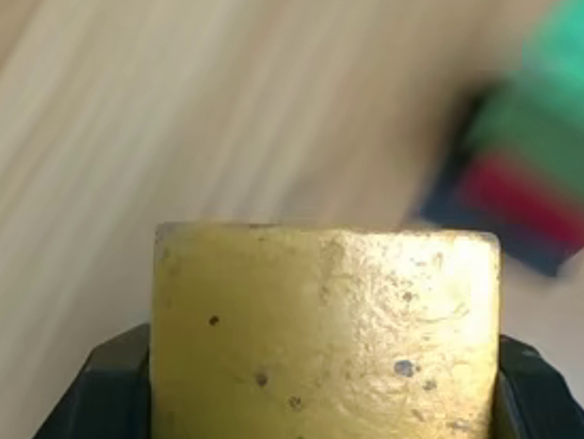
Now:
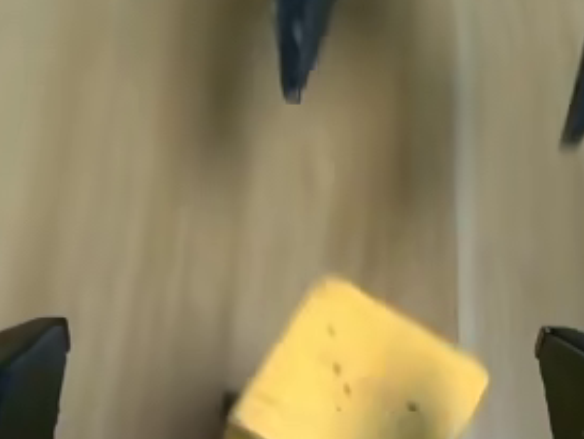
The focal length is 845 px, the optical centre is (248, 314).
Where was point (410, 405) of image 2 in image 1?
moved
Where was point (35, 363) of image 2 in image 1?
on the gripper
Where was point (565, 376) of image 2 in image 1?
on the gripper
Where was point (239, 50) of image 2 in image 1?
out of view
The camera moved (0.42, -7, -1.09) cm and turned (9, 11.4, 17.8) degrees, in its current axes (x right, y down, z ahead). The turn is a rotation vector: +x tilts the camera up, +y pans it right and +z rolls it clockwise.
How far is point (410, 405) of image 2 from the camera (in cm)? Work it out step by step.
In image 1: it moved, so can't triangulate
Depth ≈ 15.8 cm
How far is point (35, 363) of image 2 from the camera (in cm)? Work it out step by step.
In image 1: it moves with the camera, so can't triangulate
Depth ≈ 10.7 cm
